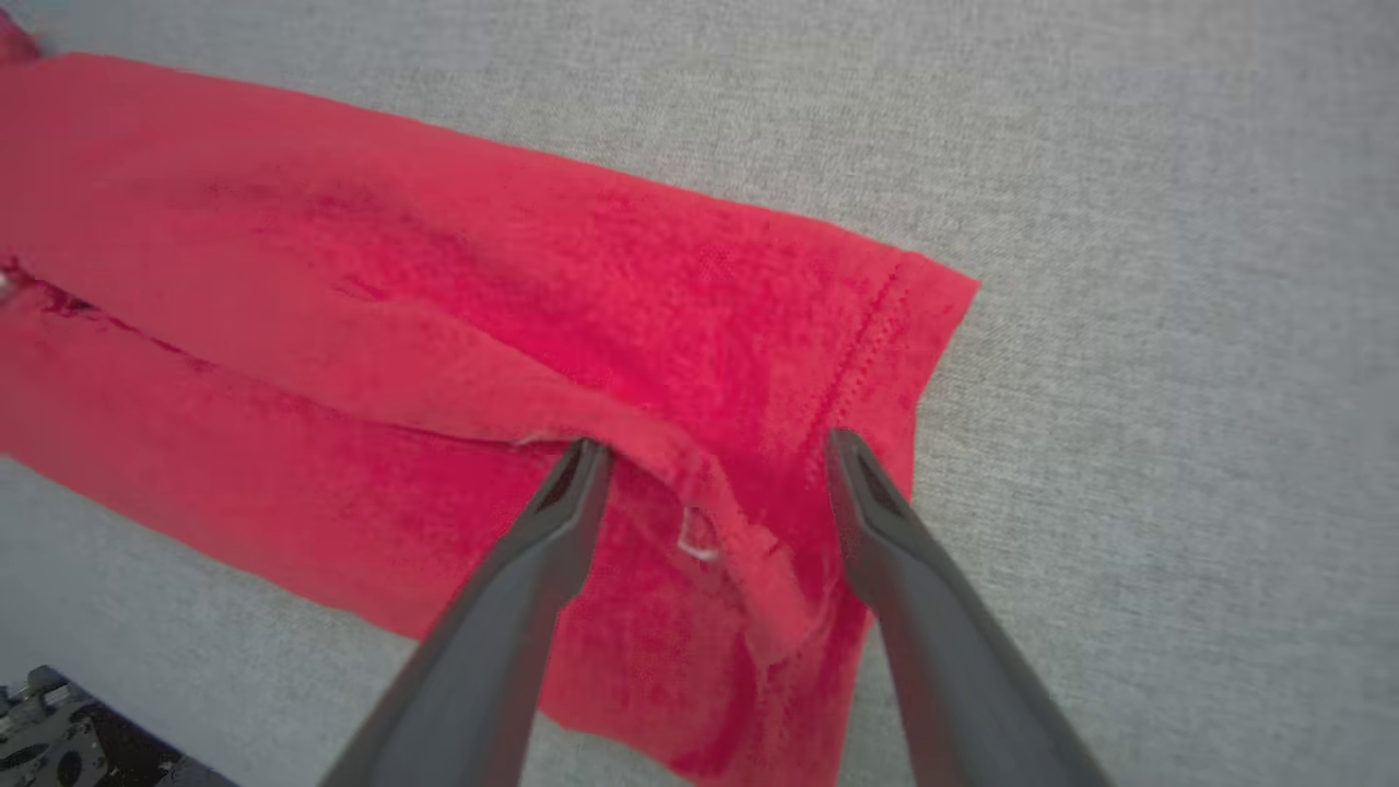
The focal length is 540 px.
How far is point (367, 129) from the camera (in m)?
0.162
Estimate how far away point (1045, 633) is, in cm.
11.5
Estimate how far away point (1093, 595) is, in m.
0.115
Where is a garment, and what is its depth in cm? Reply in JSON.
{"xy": [347, 298], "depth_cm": 14.8}
